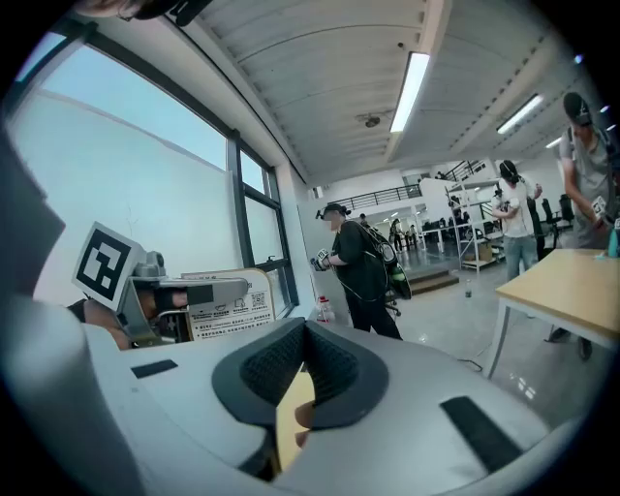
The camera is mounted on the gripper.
Please report the distance between the lens and pixel (357, 167). Answer: 2.88 metres
How far does pixel (399, 140) lie from the point of view of this shot? Answer: 1.98 metres
How far into the scene is pixel (267, 204), counting from the camera? Answer: 1.83 metres
Give me the range from the camera to pixel (282, 139). Answer: 1.72 metres
Distance between pixel (246, 135) and pixel (294, 221) please Answer: 1.27 metres
Would pixel (246, 135) be farther from the viewpoint than pixel (294, 221)? Answer: No
Judging from the image, how far is pixel (357, 167) from pixel (282, 139)? Answer: 1.88 metres
